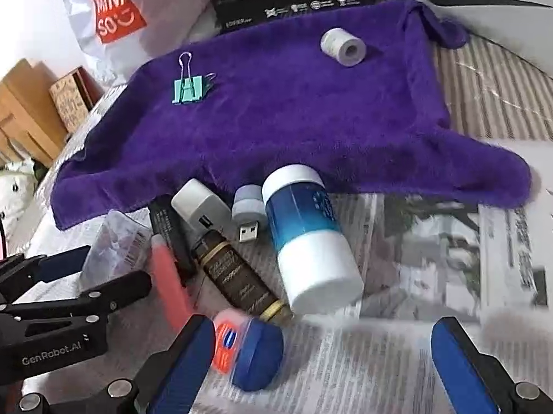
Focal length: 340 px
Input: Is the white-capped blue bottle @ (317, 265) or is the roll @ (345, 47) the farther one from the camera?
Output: The roll is more distant.
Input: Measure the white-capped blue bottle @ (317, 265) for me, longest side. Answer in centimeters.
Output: Approximately 8.1 cm.
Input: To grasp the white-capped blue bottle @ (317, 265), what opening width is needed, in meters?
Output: Something like 0.032 m.
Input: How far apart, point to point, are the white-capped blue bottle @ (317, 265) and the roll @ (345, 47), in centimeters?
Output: I'd say 20.8 cm.
